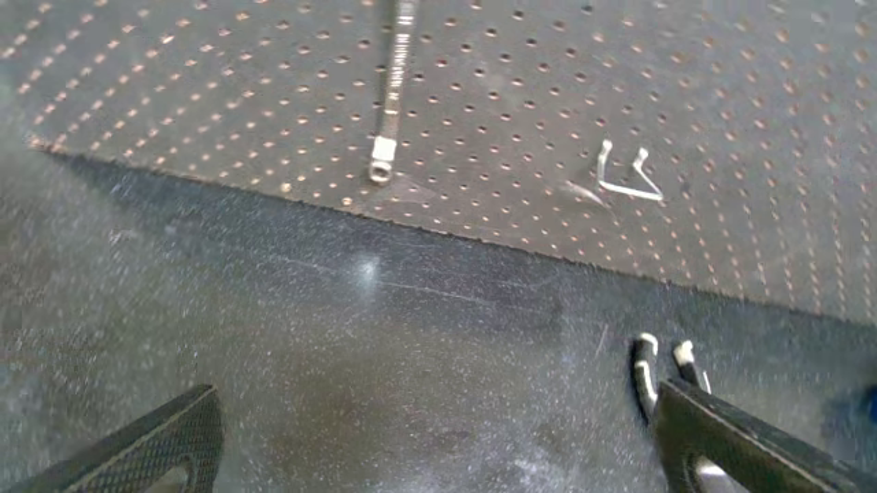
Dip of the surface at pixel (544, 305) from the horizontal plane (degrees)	0°
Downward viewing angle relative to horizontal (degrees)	54°
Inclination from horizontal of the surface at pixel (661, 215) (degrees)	79°
